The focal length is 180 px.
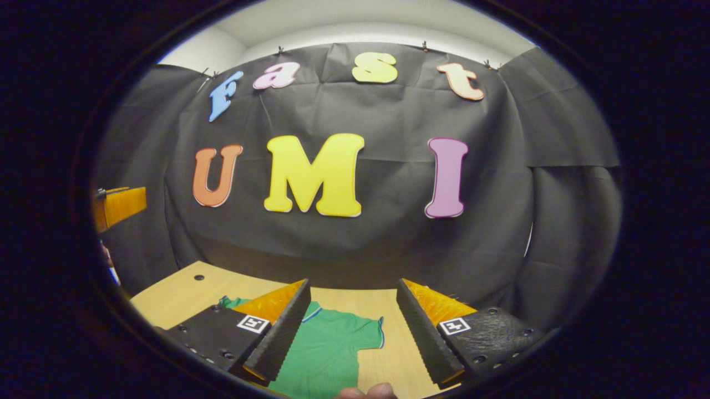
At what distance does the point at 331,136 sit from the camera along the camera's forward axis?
1.900 ft

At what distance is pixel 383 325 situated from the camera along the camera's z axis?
423 millimetres

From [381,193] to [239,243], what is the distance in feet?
1.93

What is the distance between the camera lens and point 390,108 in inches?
23.23

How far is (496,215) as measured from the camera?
0.55 m

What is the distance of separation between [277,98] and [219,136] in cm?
32.9

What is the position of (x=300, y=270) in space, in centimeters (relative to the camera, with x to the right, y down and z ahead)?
(-21.1, 28.7, 61.2)

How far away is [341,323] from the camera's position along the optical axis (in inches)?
16.98

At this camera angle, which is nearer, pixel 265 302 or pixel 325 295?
pixel 265 302

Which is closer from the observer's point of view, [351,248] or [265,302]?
[265,302]

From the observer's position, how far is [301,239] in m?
0.58

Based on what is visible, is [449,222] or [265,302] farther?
[449,222]

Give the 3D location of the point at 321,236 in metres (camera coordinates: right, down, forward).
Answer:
(-0.116, 0.122, 0.584)

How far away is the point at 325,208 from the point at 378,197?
0.578 ft

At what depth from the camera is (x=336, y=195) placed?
1.893ft

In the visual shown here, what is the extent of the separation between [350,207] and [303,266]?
1.022ft

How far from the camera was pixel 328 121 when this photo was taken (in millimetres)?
585
